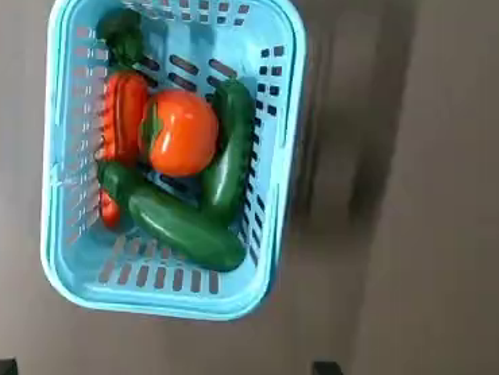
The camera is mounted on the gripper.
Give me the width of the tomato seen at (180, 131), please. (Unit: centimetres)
7.7

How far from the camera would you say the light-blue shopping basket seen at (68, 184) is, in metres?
0.450

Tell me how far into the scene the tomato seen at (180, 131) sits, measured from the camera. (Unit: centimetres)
47.8

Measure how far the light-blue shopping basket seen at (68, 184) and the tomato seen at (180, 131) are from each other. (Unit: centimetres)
11.1

